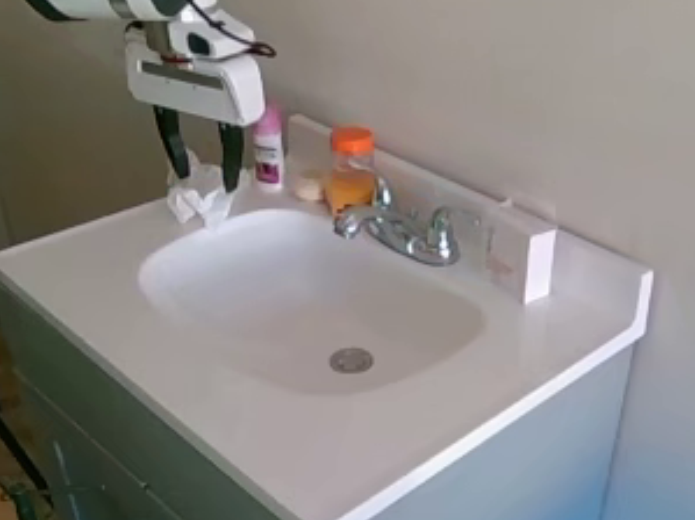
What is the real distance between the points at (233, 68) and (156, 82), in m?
0.137
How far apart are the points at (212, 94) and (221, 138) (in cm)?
5.7
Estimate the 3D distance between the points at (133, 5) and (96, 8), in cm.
4.3
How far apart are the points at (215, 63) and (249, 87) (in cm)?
4.6
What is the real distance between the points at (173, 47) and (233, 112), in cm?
9.5
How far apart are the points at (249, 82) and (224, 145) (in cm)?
9.2
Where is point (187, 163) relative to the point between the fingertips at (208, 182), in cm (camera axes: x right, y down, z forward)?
-3.1, -2.7, 1.3
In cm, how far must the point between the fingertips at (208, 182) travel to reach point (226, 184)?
5.0
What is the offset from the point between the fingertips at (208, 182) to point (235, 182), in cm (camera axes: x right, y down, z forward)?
4.2, 0.5, -2.7
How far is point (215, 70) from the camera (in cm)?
103.2
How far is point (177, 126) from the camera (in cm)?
115.6
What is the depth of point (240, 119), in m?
1.058
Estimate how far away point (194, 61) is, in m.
1.041
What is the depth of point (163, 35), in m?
1.029
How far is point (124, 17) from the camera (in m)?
0.948
